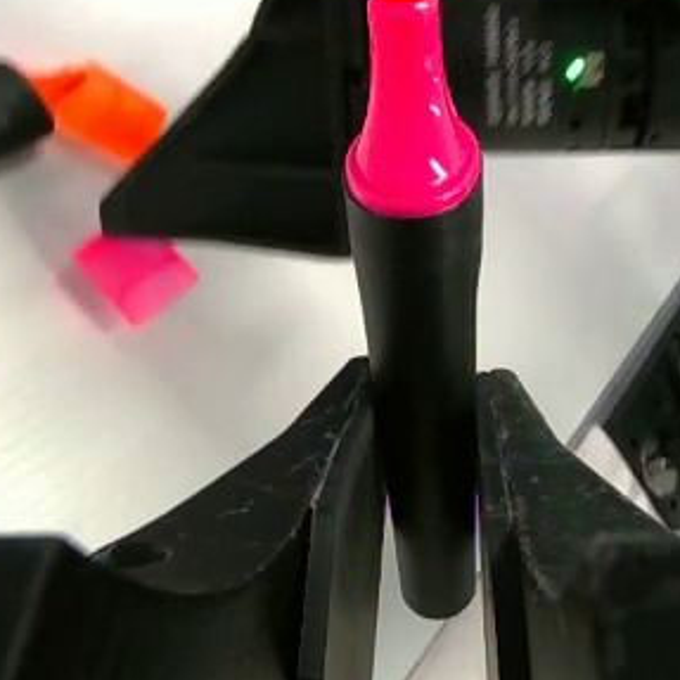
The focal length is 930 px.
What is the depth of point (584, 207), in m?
0.541
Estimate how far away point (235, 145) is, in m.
0.255
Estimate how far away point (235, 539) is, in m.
0.079
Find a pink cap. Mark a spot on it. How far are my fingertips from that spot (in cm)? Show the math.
Where the fingertips would meet: at (432, 382), depth: about 14.9 cm
Pink cap: at (143, 278), depth: about 28.4 cm
Ahead = object depth - fingertip depth = 28.4 - 14.9 = 13.5 cm
Right of the fingertips: about -9.4 cm
Down from the fingertips: about -1.7 cm
Straight-line distance = sqrt(ahead^2 + right^2 + down^2) = sqrt(13.5^2 + (-9.4)^2 + (-1.7)^2) = 16.5 cm
